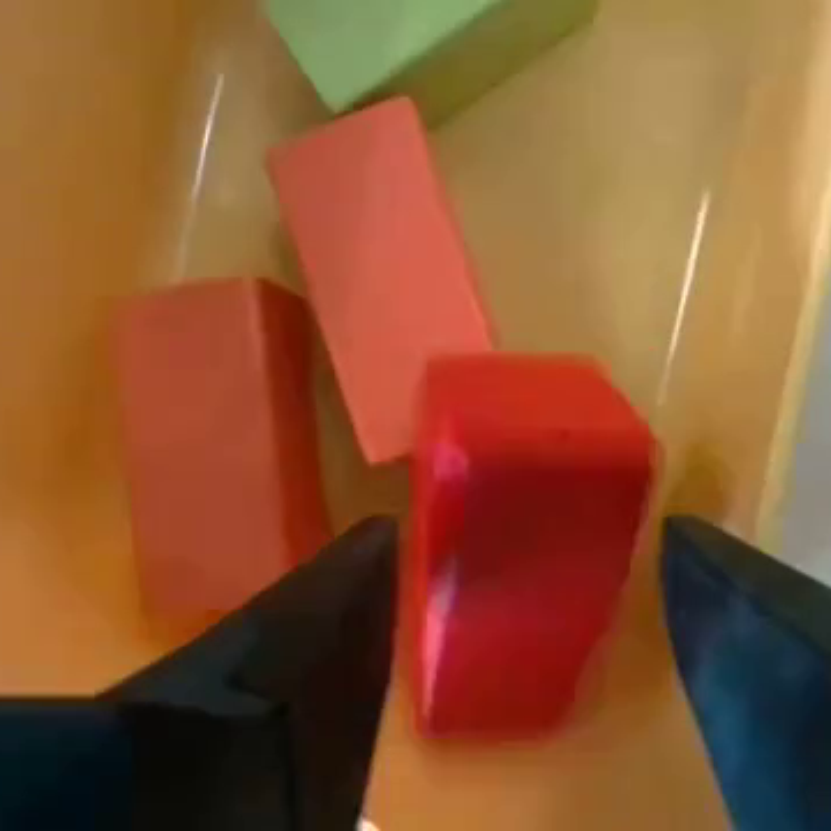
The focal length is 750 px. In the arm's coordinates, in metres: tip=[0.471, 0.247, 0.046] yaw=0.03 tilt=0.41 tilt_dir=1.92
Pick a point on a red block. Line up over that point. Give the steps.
Red block: pixel (520, 543)
Going straight down, the gripper lands at: (538, 552)
Gap right in the image ≈ -0.001 m
Gap up in the image ≈ 0.003 m
Image right, in the arm's axes = (cos(yaw), sin(yaw)) = (cos(0.03), sin(0.03)) = (1.000, 0.030)
Image up, in the arm's axes = (-sin(yaw), cos(yaw)) = (-0.030, 1.000)
Move = gap right × image right + gap up × image up = -0.001 × (1.000, 0.030) + 0.003 × (-0.030, 1.000) = (-0.001, 0.003) m
Goal = tip + move = (0.471, 0.247) + (-0.001, 0.003) = (0.470, 0.250) m
Distance to move = √((-0.001)² + 0.003²) = 0.003 m
Already lined up (within 0.02 m)? 0.003 < 0.02, so yes
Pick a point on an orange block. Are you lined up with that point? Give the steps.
Orange block: pixel (384, 275)
Going straight down, the gripper lands at: (538, 552)
Gap right in the image ≈ -0.026 m
Gap up in the image ≈ 0.045 m
Image right, in the arm's axes = (cos(yaw), sin(yaw)) = (cos(0.03), sin(0.03)) = (1.000, 0.030)
Image up, in the arm's axes = (-sin(yaw), cos(yaw)) = (-0.030, 1.000)
Move = gap right × image right + gap up × image up = -0.026 × (1.000, 0.030) + 0.045 × (-0.030, 1.000) = (-0.027, 0.044) m
Goal = tip + move = (0.471, 0.247) + (-0.027, 0.044) = (0.444, 0.291) m
Distance to move = √((-0.027)² + 0.044²) = 0.052 m
Lined up (within 0.02 m)? 0.052 ≥ 0.02, so no
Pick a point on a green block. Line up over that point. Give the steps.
Green block: pixel (416, 47)
Going straight down, the gripper lands at: (538, 552)
Gap right in the image ≈ -0.020 m
Gap up in the image ≈ 0.085 m
Image right, in the arm's axes = (cos(yaw), sin(yaw)) = (cos(0.03), sin(0.03)) = (1.000, 0.030)
Image up, in the arm's axes = (-sin(yaw), cos(yaw)) = (-0.030, 1.000)
Move = gap right × image right + gap up × image up = -0.020 × (1.000, 0.030) + 0.085 × (-0.030, 1.000) = (-0.023, 0.084) m
Goal = tip + move = (0.471, 0.247) + (-0.023, 0.084) = (0.448, 0.331) m
Distance to move = √((-0.023)² + 0.084²) = 0.087 m
Already lined up (within 0.02 m)? 0.087 ≥ 0.02, so no
